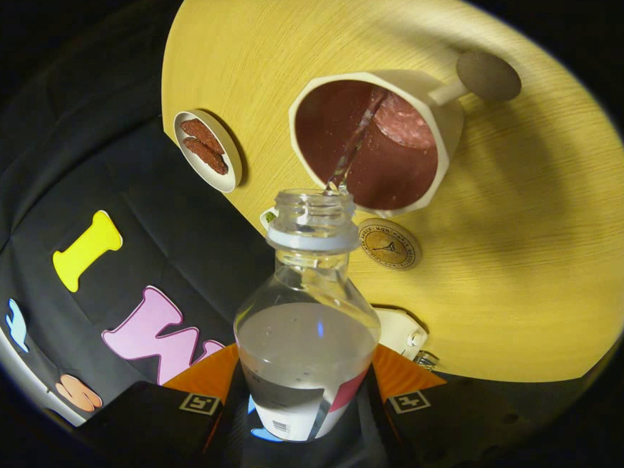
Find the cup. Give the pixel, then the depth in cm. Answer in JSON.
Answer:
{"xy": [376, 140], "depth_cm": 17.4}

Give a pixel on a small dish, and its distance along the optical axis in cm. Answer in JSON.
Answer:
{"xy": [208, 150], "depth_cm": 39.7}

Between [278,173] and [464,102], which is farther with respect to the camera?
[278,173]

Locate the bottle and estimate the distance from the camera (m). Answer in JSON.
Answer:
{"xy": [307, 314], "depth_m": 0.083}

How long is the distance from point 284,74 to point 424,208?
0.227m

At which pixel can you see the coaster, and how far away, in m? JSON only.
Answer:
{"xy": [390, 244], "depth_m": 0.301}

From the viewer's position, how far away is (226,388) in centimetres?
7.5

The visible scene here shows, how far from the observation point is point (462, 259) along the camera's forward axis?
0.239m

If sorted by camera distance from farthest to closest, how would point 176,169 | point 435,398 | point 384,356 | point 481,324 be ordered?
point 176,169 → point 481,324 → point 384,356 → point 435,398

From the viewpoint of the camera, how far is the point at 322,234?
81 mm

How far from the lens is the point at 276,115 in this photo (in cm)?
25.6

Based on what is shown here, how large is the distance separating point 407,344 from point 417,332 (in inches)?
1.25

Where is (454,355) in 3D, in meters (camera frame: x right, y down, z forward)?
(0.352, 0.331, 0.420)

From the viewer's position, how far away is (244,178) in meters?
0.432

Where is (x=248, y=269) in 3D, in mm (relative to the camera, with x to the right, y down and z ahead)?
(-186, 116, 659)

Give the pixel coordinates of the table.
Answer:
(530, 265)

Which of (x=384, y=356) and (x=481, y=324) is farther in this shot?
(x=481, y=324)

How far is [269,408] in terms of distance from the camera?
0.084m

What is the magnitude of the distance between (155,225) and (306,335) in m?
0.708

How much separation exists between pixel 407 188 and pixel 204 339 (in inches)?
26.85

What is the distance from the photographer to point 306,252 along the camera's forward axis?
0.264 feet

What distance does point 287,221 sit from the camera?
0.083 meters
